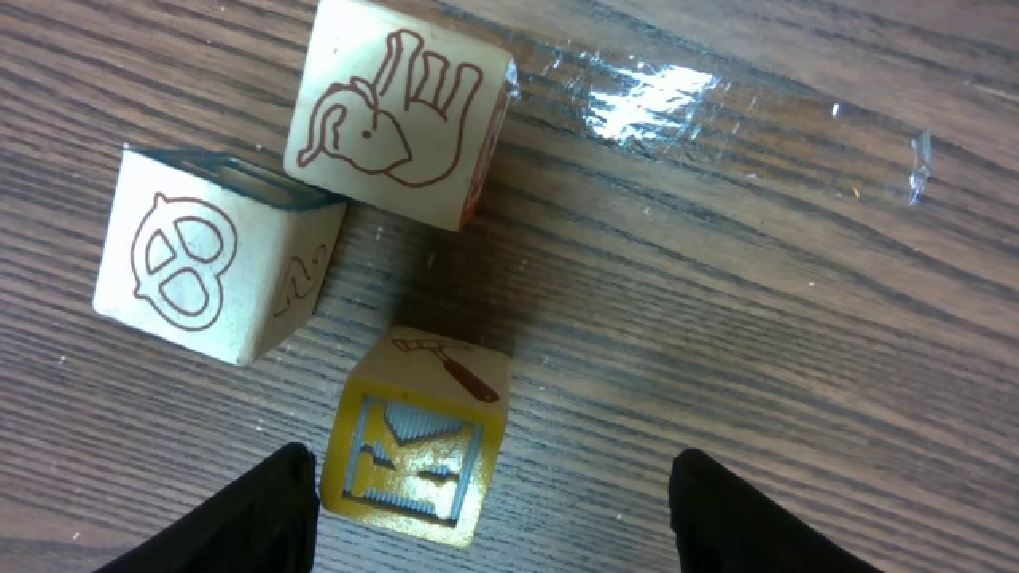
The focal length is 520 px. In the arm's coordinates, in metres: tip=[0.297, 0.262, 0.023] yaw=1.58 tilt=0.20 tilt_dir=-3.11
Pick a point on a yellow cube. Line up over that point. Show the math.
Yellow cube: at (419, 427)
Spot straight below the gripper: (504, 473)
Offset right in the picture ≈ -0.015 m
Offset up in the picture ≈ 0.009 m
Picture right, in the arm's axes = (cos(yaw), sin(yaw)) = (cos(1.58), sin(1.58)) = (-0.009, 1.000)
Picture up, in the arm's axes = (-sin(yaw), cos(yaw)) = (-1.000, -0.009)
Move = offset right × picture right + offset up × picture up = -0.015 × (-0.009, 1.000) + 0.009 × (-1.000, -0.009) = (-0.009, -0.015) m
Target = tip + move = (0.297, 0.262) + (-0.009, -0.015) = (0.288, 0.247) m
Length of the move = √((-0.009)² + (-0.015)²) = 0.017 m
Already lined up (within 0.02 m)? 0.017 < 0.02, so yes
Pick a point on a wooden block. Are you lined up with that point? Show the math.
Wooden block: at (220, 233)
Spot straight below the gripper: (504, 473)
Offset right in the picture ≈ -0.048 m
Offset up in the picture ≈ 0.043 m
Picture right, in the arm's axes = (cos(yaw), sin(yaw)) = (cos(1.58), sin(1.58)) = (-0.009, 1.000)
Picture up, in the arm's axes = (-sin(yaw), cos(yaw)) = (-1.000, -0.009)
Move = offset right × picture right + offset up × picture up = -0.048 × (-0.009, 1.000) + 0.043 × (-1.000, -0.009) = (-0.043, -0.048) m
Target = tip + move = (0.297, 0.262) + (-0.043, -0.048) = (0.254, 0.214) m
Length of the move = √((-0.043)² + (-0.048)²) = 0.064 m
Lined up (within 0.02 m)? 0.064 ≥ 0.02, so no
